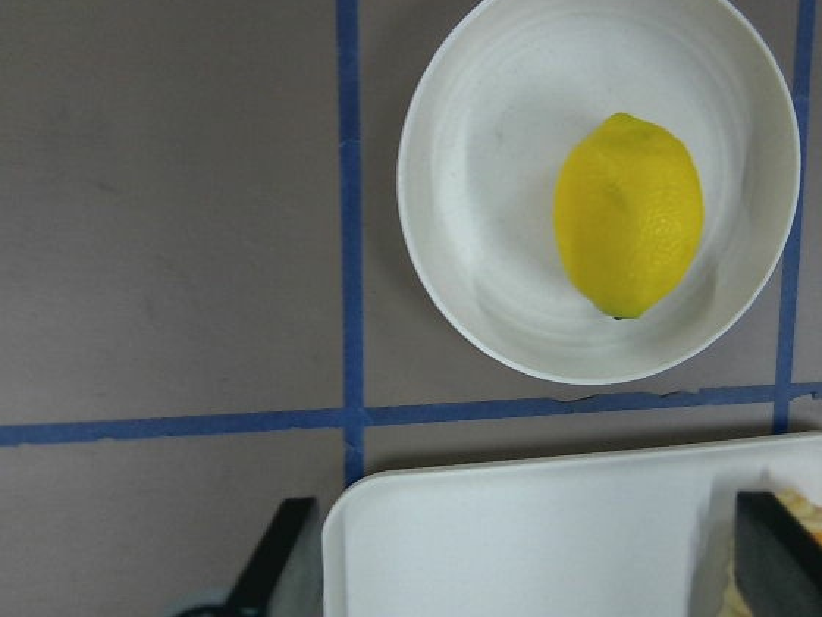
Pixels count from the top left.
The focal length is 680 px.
Should the gripper translate right or left in the image frame to decrease separation from the lemon at column 627, row 191? Format: JSON
Answer:
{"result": "right"}
which way must the bowl at column 584, row 40 travel sideways to end up centred in the photo? Format: JSON
Answer:
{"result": "left"}
In the image, does the bowl at column 584, row 40 appear up or down from the lemon at column 627, row 191? Format: JSON
Answer:
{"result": "up"}
